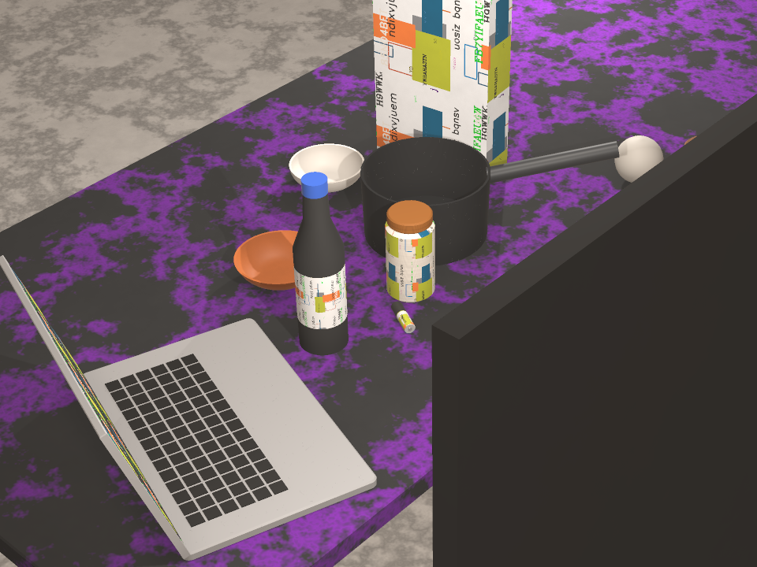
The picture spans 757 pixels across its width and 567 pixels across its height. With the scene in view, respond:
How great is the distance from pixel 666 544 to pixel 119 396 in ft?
2.380

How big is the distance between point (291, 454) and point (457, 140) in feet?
2.026

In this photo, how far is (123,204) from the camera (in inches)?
79.43

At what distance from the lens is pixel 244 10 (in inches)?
161.31

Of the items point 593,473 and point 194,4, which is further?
point 194,4

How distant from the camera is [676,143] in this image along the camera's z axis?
6.926 ft

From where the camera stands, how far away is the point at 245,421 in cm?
162.8

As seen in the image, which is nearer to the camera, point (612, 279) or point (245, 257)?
point (612, 279)

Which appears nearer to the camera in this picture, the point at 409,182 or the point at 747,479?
the point at 747,479

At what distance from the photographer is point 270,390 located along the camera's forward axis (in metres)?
1.670

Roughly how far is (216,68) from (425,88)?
1903 millimetres

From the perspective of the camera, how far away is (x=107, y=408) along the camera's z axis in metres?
1.652

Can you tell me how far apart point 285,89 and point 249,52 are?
1.661 meters

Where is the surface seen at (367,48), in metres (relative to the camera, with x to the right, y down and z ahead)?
(-0.019, -0.386, 2.377)

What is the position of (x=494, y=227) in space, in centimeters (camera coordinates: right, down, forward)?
(15.5, -7.5, 194.8)

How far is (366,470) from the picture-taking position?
1.560 meters

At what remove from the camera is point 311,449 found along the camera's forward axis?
158.9 centimetres
